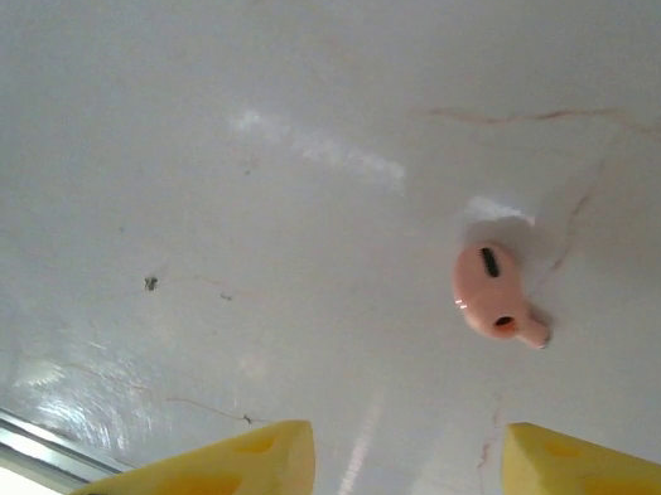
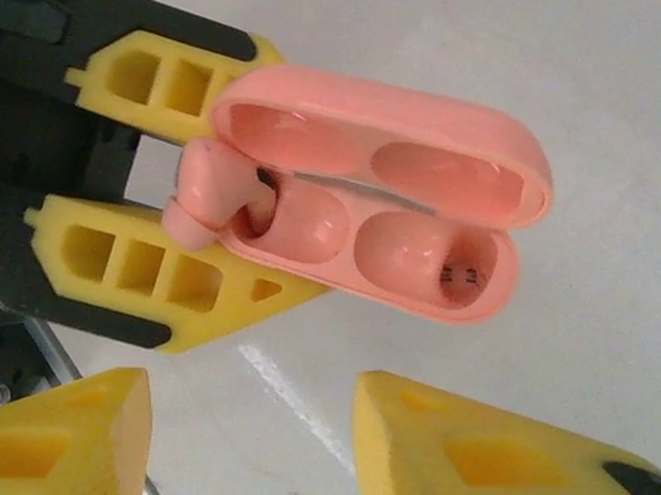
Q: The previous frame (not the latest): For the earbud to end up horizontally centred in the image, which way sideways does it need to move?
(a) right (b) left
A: (b)
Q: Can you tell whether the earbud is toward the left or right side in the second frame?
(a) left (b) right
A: (a)
